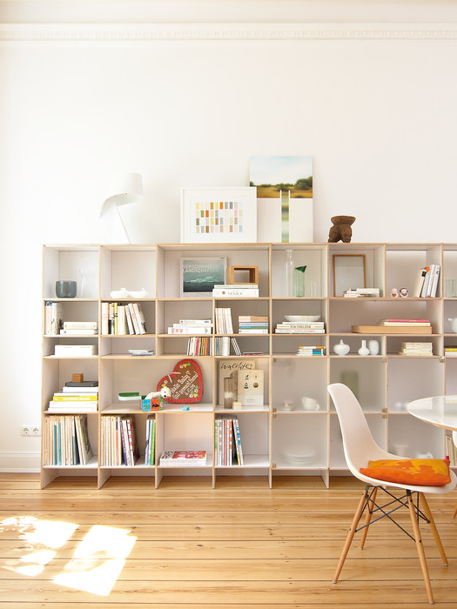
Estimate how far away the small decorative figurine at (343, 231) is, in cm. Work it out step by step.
Edges: (330, 220), (355, 220)
Actual size: about 18.8 cm
Size in the image = 355 - 330 = 25 px
Focal length: about 490 px
Depth = focal length * actual size / size in the image = 490 * 18.8 / 25 = 368.5 cm
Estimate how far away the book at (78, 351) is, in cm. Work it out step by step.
Edges: (54, 350), (96, 350)
Actual size: about 31.8 cm
Size in the image = 96 - 54 = 42 px
Depth = focal length * actual size / size in the image = 490 * 31.8 / 42 = 371.0 cm
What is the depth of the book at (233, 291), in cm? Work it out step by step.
Edges: (212, 291), (259, 291)
Actual size: about 35.7 cm
Size in the image = 259 - 212 = 47 px
Depth = focal length * actual size / size in the image = 490 * 35.7 / 47 = 372.2 cm
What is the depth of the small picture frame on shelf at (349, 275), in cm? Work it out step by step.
Edges: (341, 254), (341, 296)
Actual size: about 33.9 cm
Size in the image = 296 - 254 = 42 px
Depth = focal length * actual size / size in the image = 490 * 33.9 / 42 = 395.5 cm
